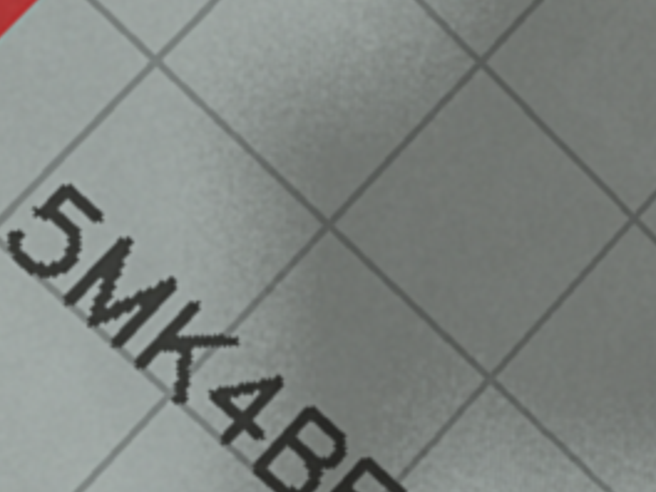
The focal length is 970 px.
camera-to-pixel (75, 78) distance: 4.0 inches
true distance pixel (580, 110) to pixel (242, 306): 1.7 inches
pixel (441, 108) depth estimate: 4.1 inches
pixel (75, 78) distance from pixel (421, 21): 1.4 inches
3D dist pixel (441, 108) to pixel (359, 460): 1.5 inches
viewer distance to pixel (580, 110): 4.2 inches
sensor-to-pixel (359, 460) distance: 4.0 inches
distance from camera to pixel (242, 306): 4.0 inches
